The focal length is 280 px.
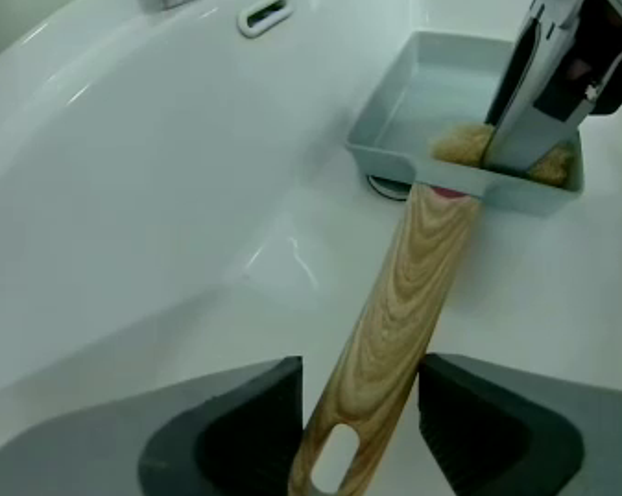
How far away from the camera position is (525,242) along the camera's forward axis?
155 mm

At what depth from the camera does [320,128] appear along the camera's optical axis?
0.215 m

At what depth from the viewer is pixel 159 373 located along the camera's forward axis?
15.8 centimetres

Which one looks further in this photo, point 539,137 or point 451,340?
point 451,340

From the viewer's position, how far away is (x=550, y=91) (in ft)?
0.275

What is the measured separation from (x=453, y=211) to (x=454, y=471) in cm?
11.3

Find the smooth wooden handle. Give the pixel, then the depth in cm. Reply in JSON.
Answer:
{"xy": [401, 305], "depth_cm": 10.9}

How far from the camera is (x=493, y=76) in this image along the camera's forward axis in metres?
0.221

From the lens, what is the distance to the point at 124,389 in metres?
0.142

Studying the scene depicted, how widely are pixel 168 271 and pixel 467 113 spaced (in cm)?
26.9

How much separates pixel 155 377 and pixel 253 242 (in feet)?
0.347

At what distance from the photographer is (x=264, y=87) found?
169mm

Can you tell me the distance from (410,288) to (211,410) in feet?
0.280

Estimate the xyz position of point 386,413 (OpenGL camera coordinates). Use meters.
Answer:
(0.025, -0.059, -0.089)

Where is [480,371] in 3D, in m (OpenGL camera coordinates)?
(0.048, -0.037, -0.069)

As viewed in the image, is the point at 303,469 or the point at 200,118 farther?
the point at 200,118

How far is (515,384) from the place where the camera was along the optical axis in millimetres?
58

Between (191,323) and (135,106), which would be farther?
(191,323)
